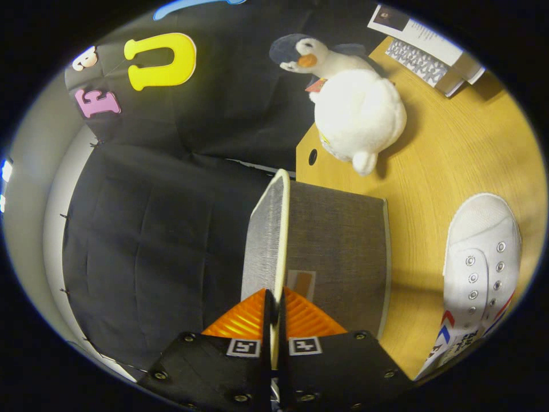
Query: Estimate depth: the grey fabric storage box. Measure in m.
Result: 0.177 metres from the camera.
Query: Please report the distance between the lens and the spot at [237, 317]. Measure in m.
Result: I'd say 0.092 metres.
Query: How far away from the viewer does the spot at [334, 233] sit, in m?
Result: Maybe 0.183 metres.
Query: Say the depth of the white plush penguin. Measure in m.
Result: I'd say 0.197 metres.
